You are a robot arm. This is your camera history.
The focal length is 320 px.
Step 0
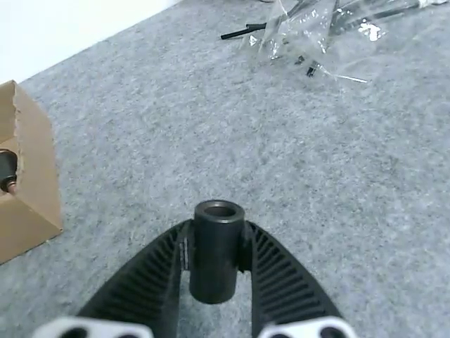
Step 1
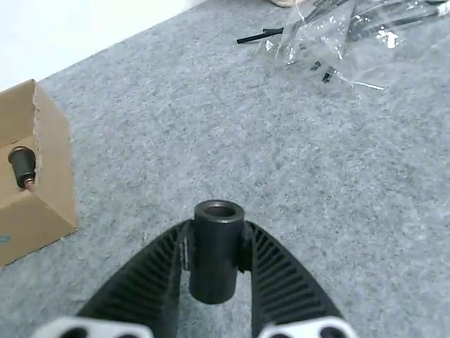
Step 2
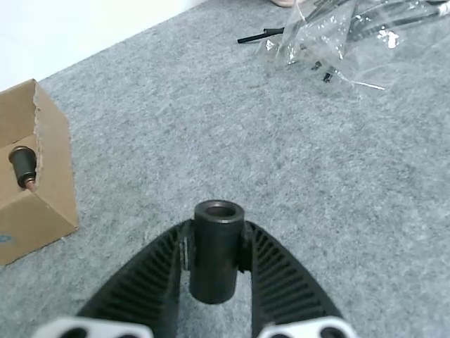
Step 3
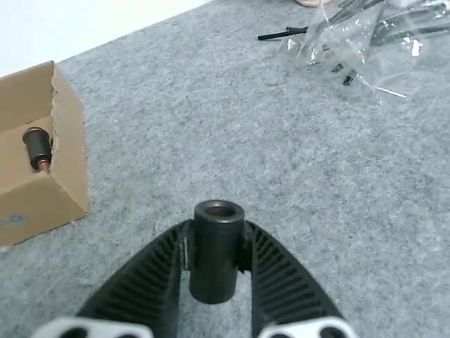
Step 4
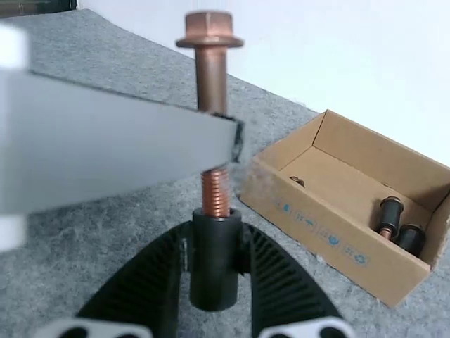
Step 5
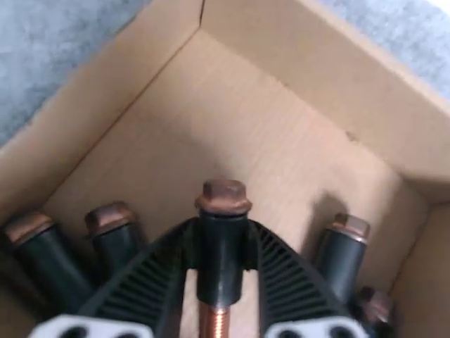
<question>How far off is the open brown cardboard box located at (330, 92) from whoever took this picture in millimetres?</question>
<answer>141 millimetres from the camera.</answer>
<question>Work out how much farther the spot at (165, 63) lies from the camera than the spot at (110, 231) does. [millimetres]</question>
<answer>My estimate is 31 millimetres.</answer>
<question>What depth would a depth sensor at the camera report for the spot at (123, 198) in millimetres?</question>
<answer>It's roughly 139 millimetres from the lens.</answer>
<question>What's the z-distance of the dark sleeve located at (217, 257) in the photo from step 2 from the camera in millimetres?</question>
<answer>The dark sleeve located at (217, 257) in the photo from step 2 sits about 125 millimetres away.</answer>
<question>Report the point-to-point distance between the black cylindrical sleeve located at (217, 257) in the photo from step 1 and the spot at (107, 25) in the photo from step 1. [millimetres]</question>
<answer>Looks like 383 millimetres.</answer>
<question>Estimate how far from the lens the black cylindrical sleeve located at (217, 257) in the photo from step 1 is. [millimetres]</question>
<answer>Maybe 124 millimetres.</answer>
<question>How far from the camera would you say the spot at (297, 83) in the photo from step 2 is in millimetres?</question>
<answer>290 millimetres, roughly.</answer>
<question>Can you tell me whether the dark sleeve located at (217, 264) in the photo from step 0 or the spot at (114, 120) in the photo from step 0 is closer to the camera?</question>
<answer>The dark sleeve located at (217, 264) in the photo from step 0 is nearer the lens.</answer>
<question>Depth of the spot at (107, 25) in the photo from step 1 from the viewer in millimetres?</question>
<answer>Close to 401 millimetres.</answer>
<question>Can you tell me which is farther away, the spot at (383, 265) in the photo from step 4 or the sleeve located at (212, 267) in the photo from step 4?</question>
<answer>The spot at (383, 265) in the photo from step 4 sits farther back.</answer>
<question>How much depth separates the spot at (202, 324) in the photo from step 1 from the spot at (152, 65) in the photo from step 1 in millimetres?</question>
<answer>Roughly 185 millimetres.</answer>
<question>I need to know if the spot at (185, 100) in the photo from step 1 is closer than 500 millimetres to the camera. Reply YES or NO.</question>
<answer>YES</answer>
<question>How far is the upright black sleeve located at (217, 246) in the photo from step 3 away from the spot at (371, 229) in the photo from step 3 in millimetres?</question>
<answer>It's about 114 millimetres.</answer>
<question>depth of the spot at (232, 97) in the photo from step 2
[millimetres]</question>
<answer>The spot at (232, 97) in the photo from step 2 sits about 296 millimetres away.</answer>
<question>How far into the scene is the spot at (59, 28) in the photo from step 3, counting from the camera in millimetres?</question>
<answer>Looks like 377 millimetres.</answer>
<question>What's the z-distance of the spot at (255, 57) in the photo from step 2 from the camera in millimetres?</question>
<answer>Looks like 329 millimetres.</answer>
